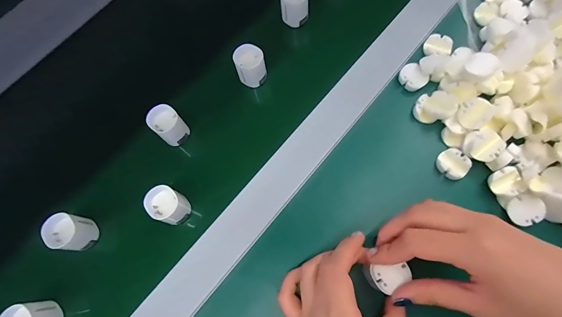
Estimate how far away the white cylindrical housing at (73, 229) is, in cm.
29.2
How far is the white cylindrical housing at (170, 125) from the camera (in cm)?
31.9
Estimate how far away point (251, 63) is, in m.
0.32
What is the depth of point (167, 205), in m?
0.28
